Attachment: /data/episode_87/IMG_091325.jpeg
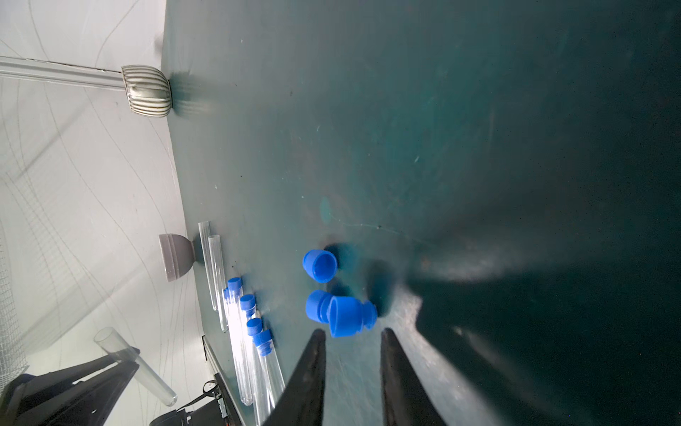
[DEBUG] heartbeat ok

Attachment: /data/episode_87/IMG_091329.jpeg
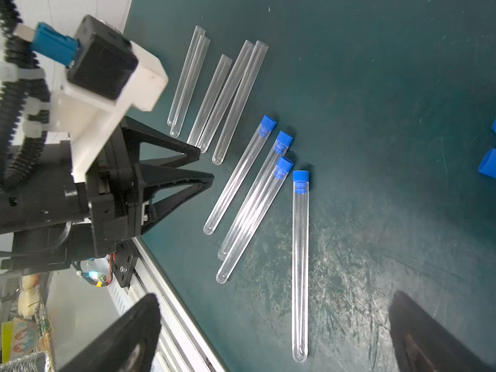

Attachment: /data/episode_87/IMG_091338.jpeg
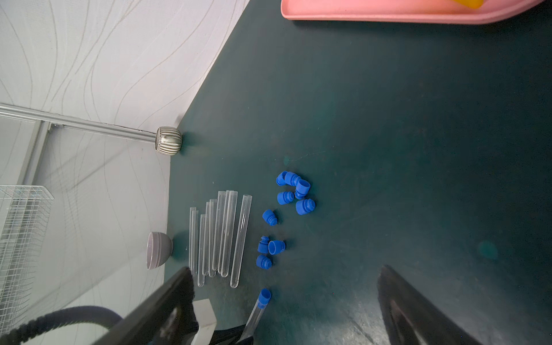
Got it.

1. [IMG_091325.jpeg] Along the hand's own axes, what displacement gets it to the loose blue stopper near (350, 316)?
The fingertips will meet the loose blue stopper near (350, 316) after a gripper-frame move of 0.1 centimetres to the right, 0.1 centimetres up and 1.1 centimetres forward.
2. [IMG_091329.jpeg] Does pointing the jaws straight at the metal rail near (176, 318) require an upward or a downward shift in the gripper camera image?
In image space, the end effector points at the metal rail near (176, 318) after moving down.
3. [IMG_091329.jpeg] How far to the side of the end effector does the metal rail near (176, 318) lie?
With respect to the gripper tips, the lateral displacement of the metal rail near (176, 318) is 13.3 centimetres to the left.
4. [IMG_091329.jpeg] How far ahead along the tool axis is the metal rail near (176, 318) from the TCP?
The along-axis distance from the fingertips to the metal rail near (176, 318) works out to 14.9 centimetres.
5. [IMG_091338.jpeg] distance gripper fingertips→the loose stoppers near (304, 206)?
The loose stoppers near (304, 206) lies roughly 13.9 centimetres from the fingertips.
